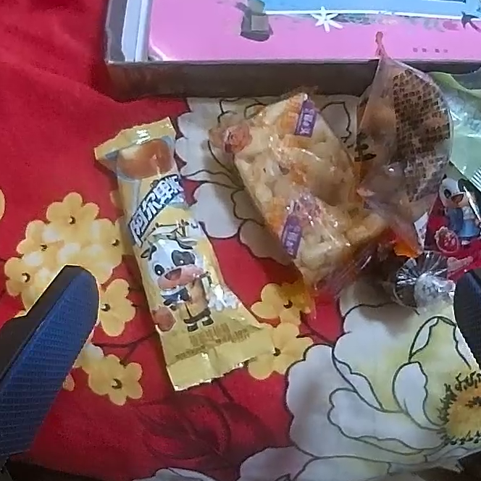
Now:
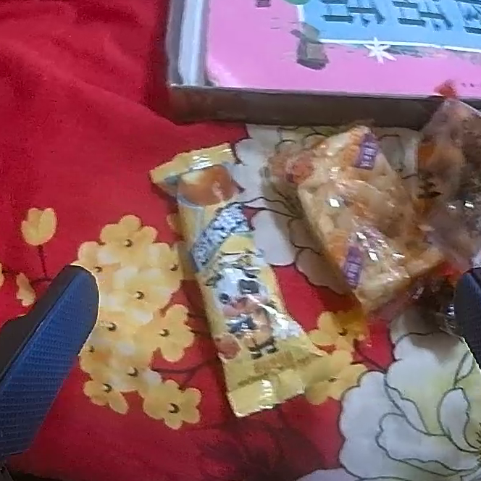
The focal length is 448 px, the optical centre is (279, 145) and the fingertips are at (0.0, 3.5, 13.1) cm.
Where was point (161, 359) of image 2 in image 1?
[102, 334]
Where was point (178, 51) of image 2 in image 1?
[121, 30]
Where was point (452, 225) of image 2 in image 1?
[392, 189]
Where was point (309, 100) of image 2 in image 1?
[249, 69]
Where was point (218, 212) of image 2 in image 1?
[154, 184]
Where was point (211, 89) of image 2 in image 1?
[150, 64]
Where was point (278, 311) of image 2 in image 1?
[214, 282]
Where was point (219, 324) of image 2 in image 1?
[154, 296]
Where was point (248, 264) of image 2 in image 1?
[183, 235]
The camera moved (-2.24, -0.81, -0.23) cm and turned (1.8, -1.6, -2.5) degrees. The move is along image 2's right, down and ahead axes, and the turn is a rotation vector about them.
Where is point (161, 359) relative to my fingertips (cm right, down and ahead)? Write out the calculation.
Match in image 1: (102, 334)
Lens distortion: too large to triangulate
Estimated depth ≈ 16.1 cm
Right of the camera ≈ -4.7 cm
Down from the camera ≈ 8.6 cm
Offset = (right, down, depth) − fingertips = (-4.7, 8.6, 16.1) − (0.0, 3.5, 13.1) = (-4.7, 5.1, 3.0) cm
Would the fingertips close on that exact spot? no
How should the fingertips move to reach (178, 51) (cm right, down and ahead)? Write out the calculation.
Match in image 1: (121, 30)
Lens distortion: too large to triangulate
Estimated depth ≈ 22.8 cm
Right of the camera ≈ -5.3 cm
Down from the camera ≈ -4.9 cm
Offset = (right, down, depth) − fingertips = (-5.3, -4.9, 22.8) − (0.0, 3.5, 13.1) = (-5.3, -8.4, 9.7) cm
Would the fingertips close on that exact spot? no
